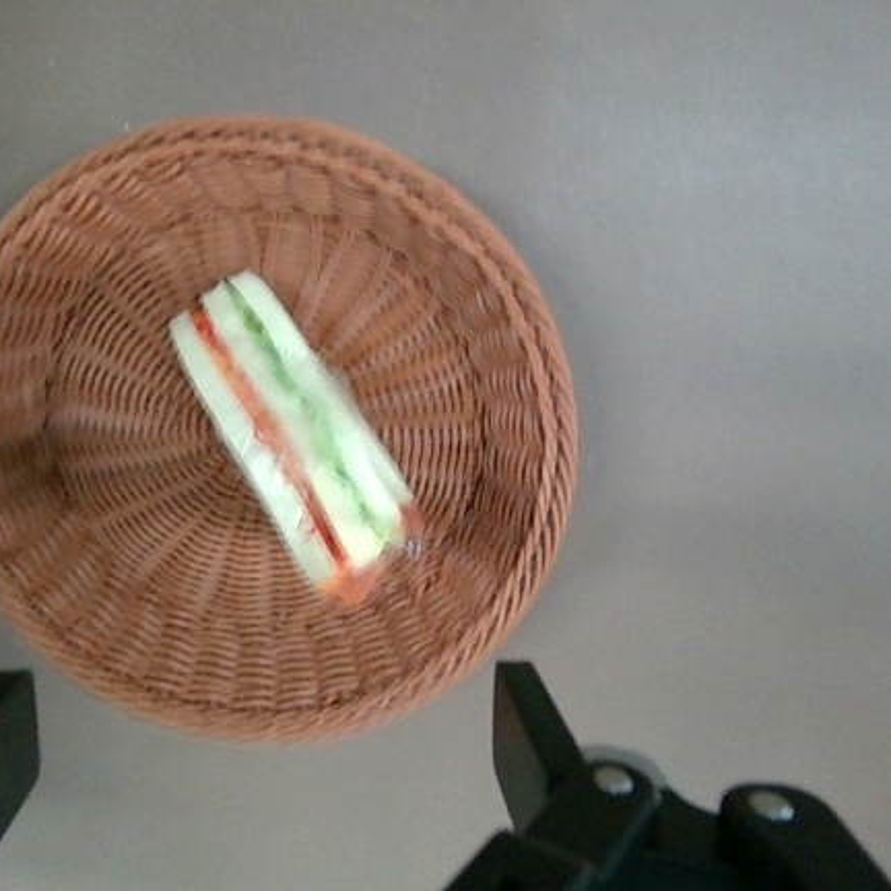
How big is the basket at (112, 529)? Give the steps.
Physical span ≈ 28.7 cm
Opposite edges: (11, 213), (500, 641)
Span in the image = √((500 − 11)² + (641 − 213)²) = 650 px
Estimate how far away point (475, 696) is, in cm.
44.7
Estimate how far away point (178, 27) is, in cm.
36.8
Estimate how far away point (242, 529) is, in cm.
41.1
